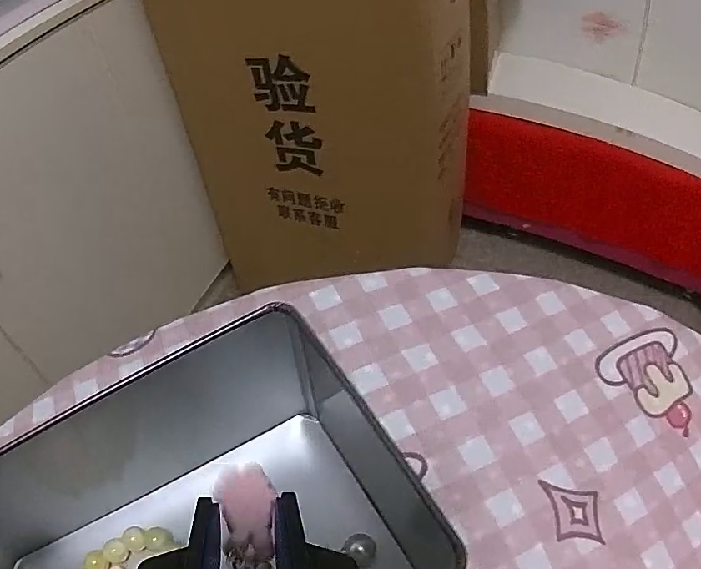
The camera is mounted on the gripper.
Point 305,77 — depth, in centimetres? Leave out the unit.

73.7

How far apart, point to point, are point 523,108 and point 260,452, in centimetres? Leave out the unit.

106.0

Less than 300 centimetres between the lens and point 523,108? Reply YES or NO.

YES.

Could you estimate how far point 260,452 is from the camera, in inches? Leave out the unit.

7.5

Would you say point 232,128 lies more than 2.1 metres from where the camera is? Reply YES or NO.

NO.

